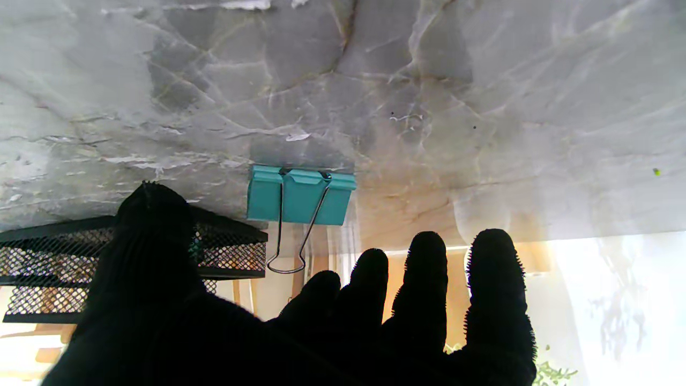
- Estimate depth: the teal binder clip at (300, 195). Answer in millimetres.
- I'd say 145 millimetres.
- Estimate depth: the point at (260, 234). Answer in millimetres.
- I'd say 268 millimetres.
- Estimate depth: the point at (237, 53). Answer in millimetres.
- I'd say 74 millimetres.
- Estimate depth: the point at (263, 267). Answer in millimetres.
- I'd say 263 millimetres.
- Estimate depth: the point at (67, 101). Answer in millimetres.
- I'd say 87 millimetres.
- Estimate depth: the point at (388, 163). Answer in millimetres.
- I'd say 140 millimetres.
